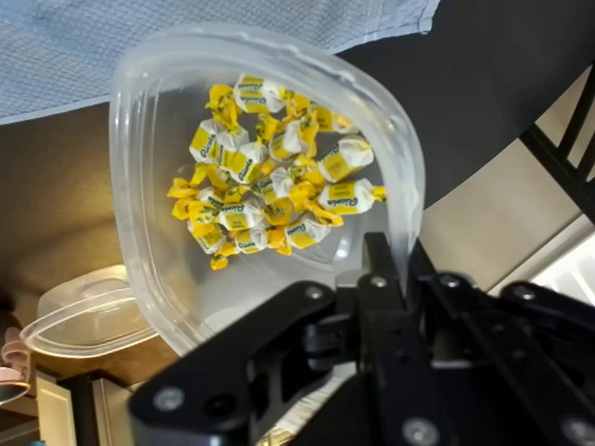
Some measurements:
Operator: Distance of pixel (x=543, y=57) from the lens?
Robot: ~0.502m.
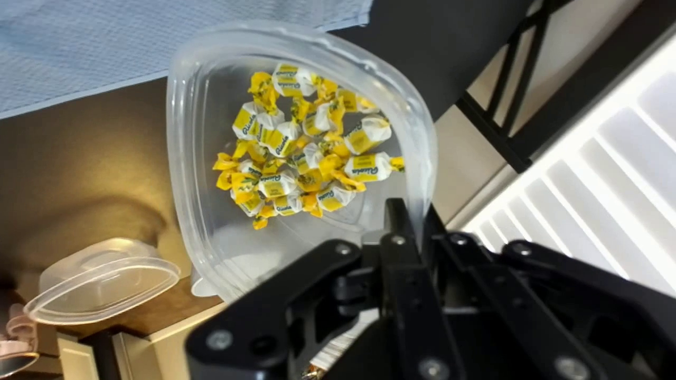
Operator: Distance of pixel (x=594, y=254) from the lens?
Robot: ~0.745m.
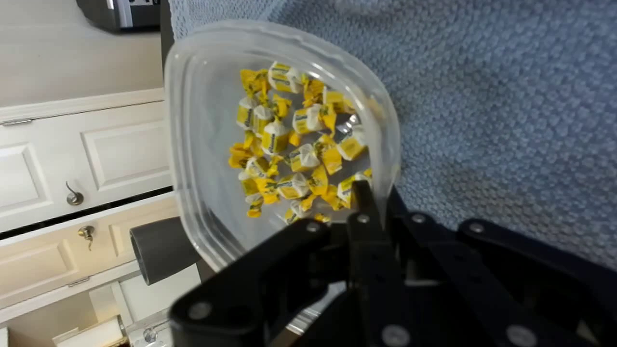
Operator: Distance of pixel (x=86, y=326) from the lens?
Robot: ~2.071m.
